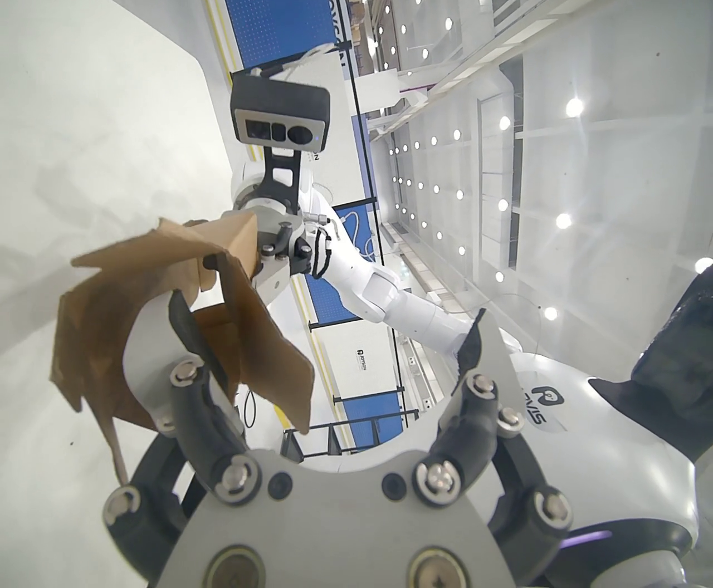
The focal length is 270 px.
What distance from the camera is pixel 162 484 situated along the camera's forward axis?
69mm

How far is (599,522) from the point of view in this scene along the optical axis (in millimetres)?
230

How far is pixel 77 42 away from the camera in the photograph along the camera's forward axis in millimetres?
243

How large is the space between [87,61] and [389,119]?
22.412 ft

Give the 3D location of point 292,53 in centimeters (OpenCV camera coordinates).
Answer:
(-44.5, -227.4, 235.6)

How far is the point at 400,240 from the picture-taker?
7031mm

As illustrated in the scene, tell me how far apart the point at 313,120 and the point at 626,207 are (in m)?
4.390

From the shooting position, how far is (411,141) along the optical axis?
6299 millimetres

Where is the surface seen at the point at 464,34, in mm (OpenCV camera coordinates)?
(1914, -4077, 3799)

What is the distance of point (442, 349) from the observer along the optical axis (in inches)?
23.50

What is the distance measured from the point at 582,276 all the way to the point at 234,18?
5.108m

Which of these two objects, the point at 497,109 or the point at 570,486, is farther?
the point at 497,109

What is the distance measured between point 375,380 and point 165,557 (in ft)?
13.258

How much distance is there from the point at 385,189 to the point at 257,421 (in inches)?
251.98

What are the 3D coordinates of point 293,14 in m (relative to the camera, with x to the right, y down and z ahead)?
(-0.427, -2.563, 2.232)

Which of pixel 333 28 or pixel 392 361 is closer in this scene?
pixel 333 28

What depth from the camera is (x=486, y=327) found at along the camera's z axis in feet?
0.355

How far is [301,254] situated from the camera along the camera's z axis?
21.4cm

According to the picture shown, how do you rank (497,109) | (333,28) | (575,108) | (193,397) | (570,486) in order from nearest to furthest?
(193,397) → (570,486) → (333,28) → (575,108) → (497,109)

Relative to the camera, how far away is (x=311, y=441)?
8.238 feet

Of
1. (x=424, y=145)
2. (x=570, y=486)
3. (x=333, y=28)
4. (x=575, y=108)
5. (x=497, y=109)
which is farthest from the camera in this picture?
(x=424, y=145)

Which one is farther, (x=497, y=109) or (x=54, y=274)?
(x=497, y=109)

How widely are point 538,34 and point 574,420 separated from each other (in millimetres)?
5135
